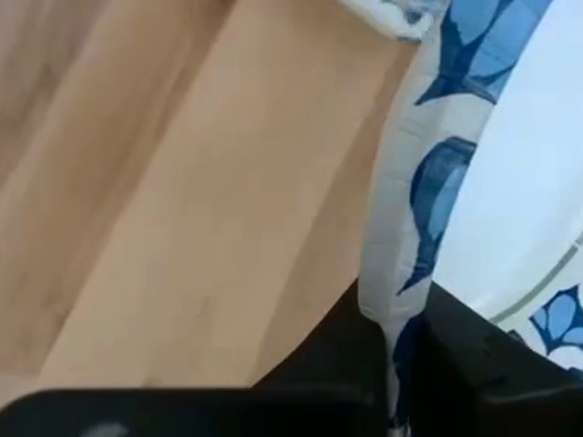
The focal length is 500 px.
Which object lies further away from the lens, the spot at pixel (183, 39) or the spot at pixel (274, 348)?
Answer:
The spot at pixel (274, 348)
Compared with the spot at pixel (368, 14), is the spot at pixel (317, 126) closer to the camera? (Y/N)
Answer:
N
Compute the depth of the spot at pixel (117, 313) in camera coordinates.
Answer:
Roughly 229 mm
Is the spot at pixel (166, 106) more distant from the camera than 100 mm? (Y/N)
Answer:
Y
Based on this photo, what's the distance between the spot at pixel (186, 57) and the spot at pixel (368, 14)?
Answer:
Roughly 79 mm
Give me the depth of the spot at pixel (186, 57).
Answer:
Roughly 216 mm
